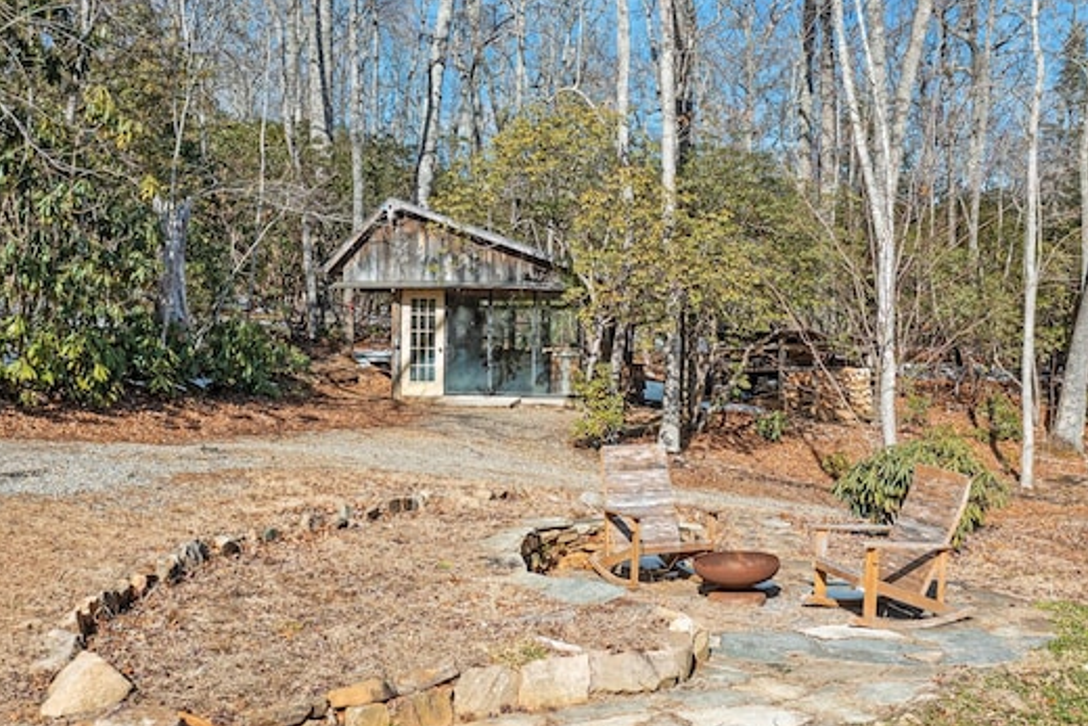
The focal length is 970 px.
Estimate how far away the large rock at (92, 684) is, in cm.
387.3
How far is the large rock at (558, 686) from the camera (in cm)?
429.3
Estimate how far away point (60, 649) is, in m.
4.30
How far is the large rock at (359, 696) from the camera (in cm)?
396.7
